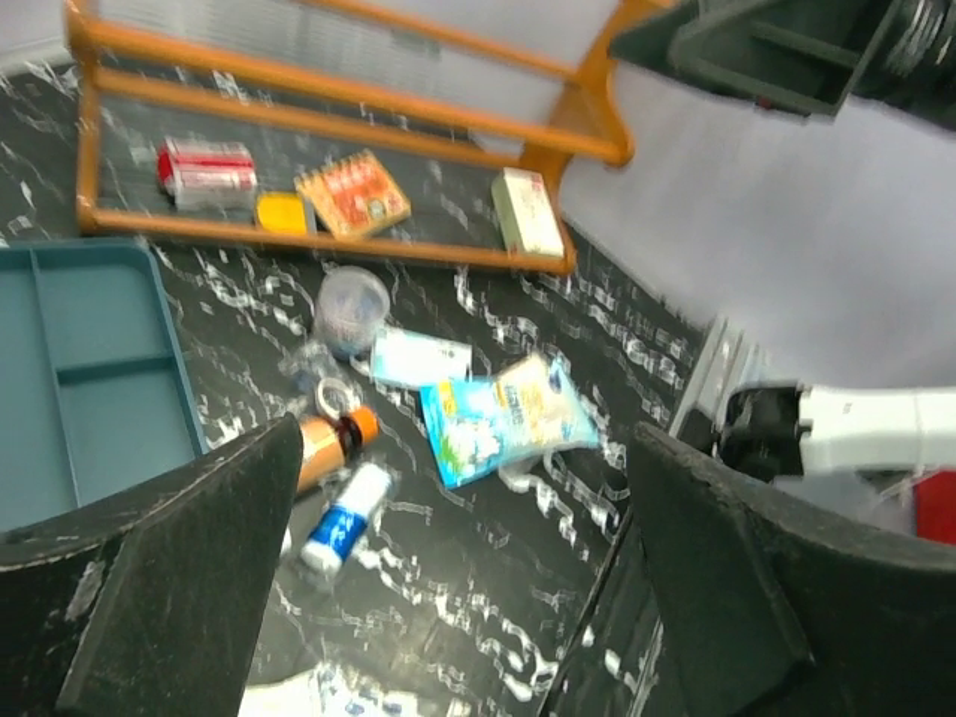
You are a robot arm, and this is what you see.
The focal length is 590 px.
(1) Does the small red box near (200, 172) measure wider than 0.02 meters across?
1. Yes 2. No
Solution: 1
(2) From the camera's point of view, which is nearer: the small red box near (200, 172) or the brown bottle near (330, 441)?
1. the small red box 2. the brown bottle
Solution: 2
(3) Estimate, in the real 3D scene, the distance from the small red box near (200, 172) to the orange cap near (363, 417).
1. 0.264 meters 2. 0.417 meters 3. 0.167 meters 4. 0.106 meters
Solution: 1
